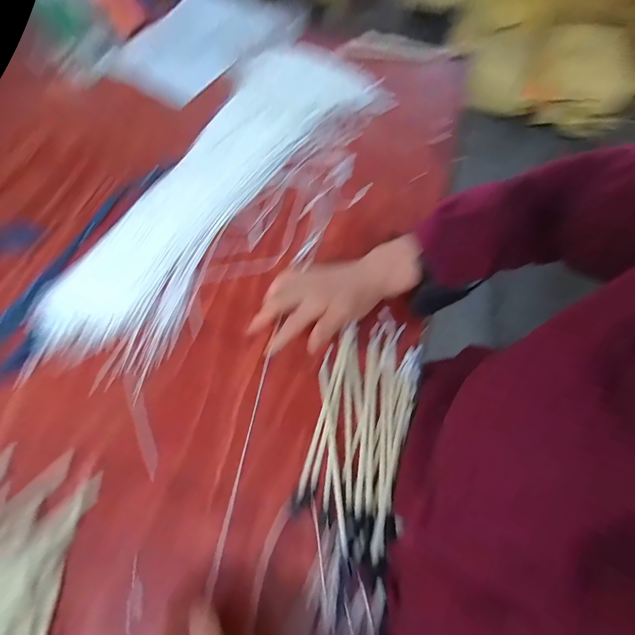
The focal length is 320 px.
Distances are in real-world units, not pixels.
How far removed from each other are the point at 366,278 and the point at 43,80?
73.4cm

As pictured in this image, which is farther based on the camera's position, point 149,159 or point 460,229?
point 149,159

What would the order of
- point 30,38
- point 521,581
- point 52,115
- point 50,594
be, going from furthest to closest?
1. point 52,115
2. point 30,38
3. point 50,594
4. point 521,581

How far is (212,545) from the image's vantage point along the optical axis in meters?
0.31

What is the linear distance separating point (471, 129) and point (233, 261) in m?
1.21

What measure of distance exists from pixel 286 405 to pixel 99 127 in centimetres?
68.8

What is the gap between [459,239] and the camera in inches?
13.98

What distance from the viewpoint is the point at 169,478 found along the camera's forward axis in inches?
13.10

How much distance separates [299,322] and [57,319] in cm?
29.9

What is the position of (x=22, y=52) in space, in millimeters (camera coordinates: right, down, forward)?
(-524, -470, 564)

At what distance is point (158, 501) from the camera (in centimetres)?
32.4

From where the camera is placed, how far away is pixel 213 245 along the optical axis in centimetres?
45.5

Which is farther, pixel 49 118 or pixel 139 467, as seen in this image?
pixel 49 118

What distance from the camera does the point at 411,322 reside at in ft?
1.32

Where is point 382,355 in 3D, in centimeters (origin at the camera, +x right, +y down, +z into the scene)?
(7.9, 4.7, 38.8)

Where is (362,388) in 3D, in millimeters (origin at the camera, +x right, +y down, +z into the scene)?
(53, 83, 371)

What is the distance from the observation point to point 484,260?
14.14 inches

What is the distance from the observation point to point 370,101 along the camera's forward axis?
0.56 meters

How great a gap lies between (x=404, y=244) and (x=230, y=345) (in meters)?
0.24

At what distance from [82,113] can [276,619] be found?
88.2 cm

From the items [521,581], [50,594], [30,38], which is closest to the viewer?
[521,581]

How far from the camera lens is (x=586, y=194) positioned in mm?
264

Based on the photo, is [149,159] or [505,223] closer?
[505,223]
